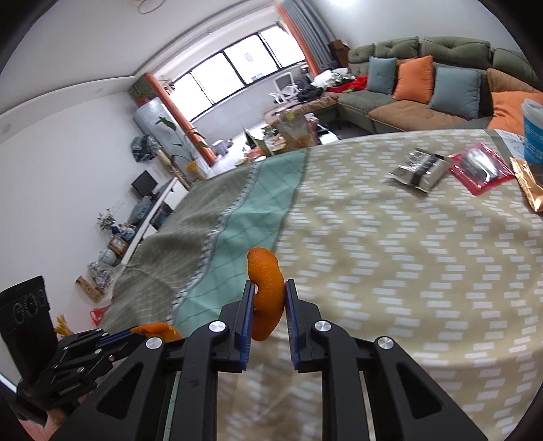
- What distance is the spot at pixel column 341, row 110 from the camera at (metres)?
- 1.712 metres.
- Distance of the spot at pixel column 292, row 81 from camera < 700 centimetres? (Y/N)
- Y.
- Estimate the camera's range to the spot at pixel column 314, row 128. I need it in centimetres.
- 100.4 centimetres.
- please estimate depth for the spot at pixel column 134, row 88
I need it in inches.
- 95.7 inches.
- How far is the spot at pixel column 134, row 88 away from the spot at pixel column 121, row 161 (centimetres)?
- 166.1 centimetres.
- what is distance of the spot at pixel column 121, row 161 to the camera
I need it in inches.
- 85.4 inches.
